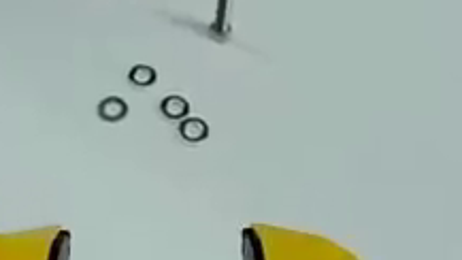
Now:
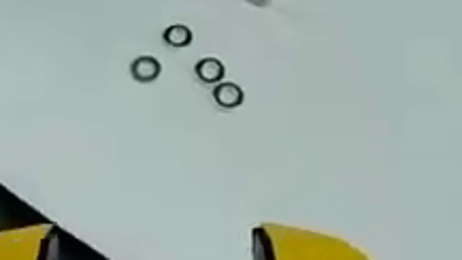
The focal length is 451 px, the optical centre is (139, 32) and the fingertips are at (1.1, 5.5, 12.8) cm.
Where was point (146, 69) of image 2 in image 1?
[113, 109]
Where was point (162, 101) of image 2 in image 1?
[130, 139]
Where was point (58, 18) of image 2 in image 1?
[26, 63]
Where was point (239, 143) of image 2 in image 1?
[207, 175]
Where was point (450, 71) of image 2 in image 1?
[415, 89]
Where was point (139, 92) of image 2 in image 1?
[107, 132]
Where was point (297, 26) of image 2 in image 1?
[259, 58]
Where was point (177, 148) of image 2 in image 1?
[147, 183]
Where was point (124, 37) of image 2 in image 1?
[90, 79]
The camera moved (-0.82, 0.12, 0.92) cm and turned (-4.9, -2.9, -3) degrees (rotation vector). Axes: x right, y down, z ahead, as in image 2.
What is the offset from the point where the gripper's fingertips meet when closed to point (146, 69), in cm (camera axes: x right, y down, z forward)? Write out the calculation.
In image 1: (113, 109)
Lens distortion: small
Without the rotation = (113, 109) rotated by (4.9, 2.9, 3) degrees = (133, 69)
Shift in x = 133 - 146 = -13 px
Pixels from centre = 133 - 139 = -6 px
Depth = (focal length * move right - pixels from centre * move ahead) / shift = (451 * (-0.82) - (-6) * 0.92) / (-13) = (-369.82 - (-5.52)) / (-13) = -364.3 / (-13) = 28.0 cm
Right of the camera = (x - centre x) * depth / focal length = (146 - 139) * 28.0 / 451 = 0.4 cm
Down from the camera = (y - centre y) * depth / focal length = (69 - 32) * 28.0 / 451 = 2.3 cm
From the fingertips = (right, down, depth) - fingertips = (0.4, 2.3, 28.0) - (1.1, 5.5, 12.8) = (-0.7, -3.2, 15.2) cm
Would closing now pinch that exact spot? no
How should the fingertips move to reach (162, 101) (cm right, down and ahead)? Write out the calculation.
In image 1: (130, 139)
Lens distortion: small
Without the rotation = (130, 139) rotated by (4.9, 2.9, 3) degrees = (148, 99)
Shift in x = 148 - 162 = -14 px
Pixels from centre = 148 - 139 = 9 px
Depth = (focal length * move right - pixels from centre * move ahead) / shift = (451 * (-0.82) - 9 * 0.92) / (-14) = (-369.82 - 8.28) / (-14) = -378.1 / (-14) = 27.0 cm
Right of the camera = (x - centre x) * depth / focal length = (162 - 139) * 27.0 / 451 = 1.4 cm
Down from the camera = (y - centre y) * depth / focal length = (101 - 32) * 27.0 / 451 = 4.1 cm
From the fingertips = (right, down, depth) - fingertips = (1.4, 4.1, 27.0) - (1.1, 5.5, 12.8) = (0.3, -1.4, 14.2) cm
Would closing now pinch that exact spot? no
